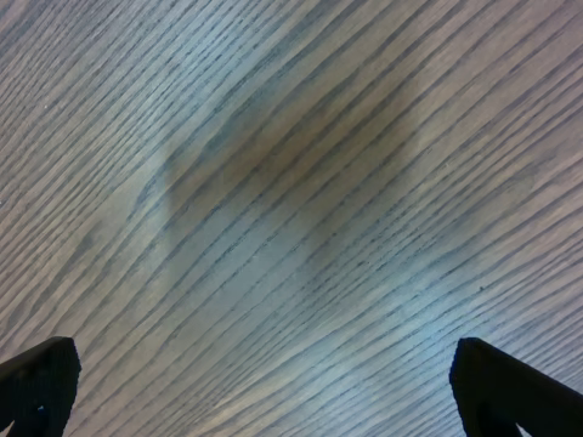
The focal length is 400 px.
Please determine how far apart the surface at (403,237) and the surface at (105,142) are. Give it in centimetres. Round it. 15
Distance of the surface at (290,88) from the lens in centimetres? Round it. 18
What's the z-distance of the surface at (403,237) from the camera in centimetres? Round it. 20
